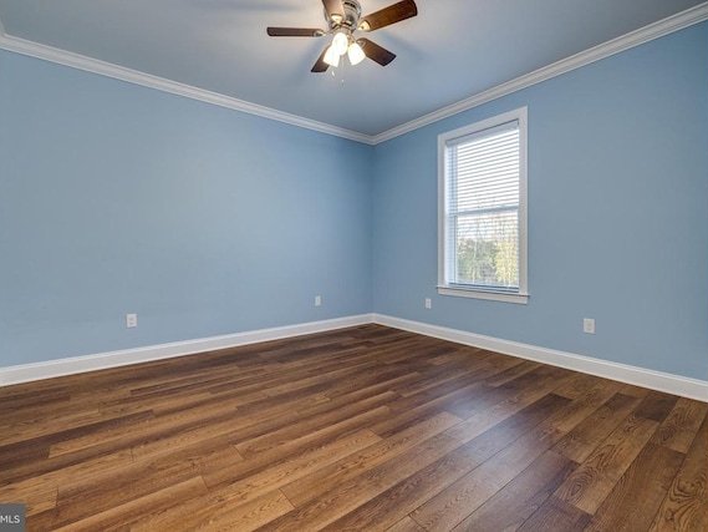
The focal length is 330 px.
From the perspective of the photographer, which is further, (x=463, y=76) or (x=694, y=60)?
(x=463, y=76)

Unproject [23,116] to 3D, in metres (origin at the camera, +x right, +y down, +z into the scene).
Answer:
(-2.51, -1.13, 2.40)

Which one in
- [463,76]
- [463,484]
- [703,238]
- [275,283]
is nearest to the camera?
[463,484]

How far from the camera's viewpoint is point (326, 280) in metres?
4.24

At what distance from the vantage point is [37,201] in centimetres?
246

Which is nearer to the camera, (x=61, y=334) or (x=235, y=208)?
(x=61, y=334)

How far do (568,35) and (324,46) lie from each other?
1800mm

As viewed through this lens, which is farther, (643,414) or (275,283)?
(275,283)

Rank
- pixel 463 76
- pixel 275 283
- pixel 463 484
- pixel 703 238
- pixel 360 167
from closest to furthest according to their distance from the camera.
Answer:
pixel 463 484
pixel 703 238
pixel 463 76
pixel 275 283
pixel 360 167

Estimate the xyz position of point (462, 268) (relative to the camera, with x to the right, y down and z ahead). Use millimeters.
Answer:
(1184, 29, 3771)

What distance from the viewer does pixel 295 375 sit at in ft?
8.71

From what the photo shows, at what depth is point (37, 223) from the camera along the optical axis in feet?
8.06

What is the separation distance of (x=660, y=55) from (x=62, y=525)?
4.20 m

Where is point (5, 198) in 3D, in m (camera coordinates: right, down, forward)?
(-2.57, -0.49, 2.34)

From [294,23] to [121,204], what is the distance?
2.04 metres

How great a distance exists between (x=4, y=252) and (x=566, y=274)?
14.4 ft

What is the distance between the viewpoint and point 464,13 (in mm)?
2281

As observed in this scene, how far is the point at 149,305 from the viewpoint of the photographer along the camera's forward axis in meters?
2.95

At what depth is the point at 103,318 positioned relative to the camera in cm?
273

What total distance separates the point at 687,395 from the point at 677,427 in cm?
60

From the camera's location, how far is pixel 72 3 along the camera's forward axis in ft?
6.77

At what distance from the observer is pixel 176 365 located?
2.83 metres

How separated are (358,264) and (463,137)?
199cm
